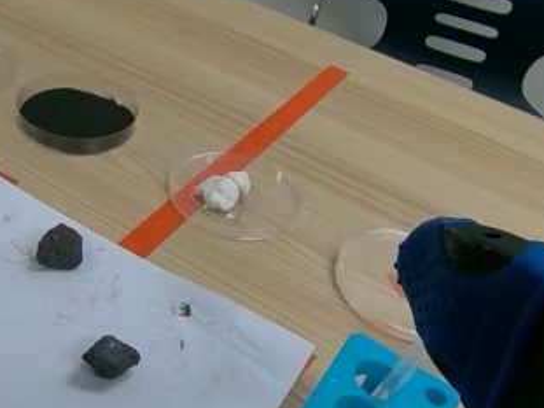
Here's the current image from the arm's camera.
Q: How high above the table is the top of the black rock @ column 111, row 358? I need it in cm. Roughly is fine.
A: about 2 centimeters
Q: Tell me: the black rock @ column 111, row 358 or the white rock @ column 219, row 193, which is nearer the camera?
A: the black rock
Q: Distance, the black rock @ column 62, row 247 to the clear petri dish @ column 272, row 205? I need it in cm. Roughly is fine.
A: about 15 centimeters
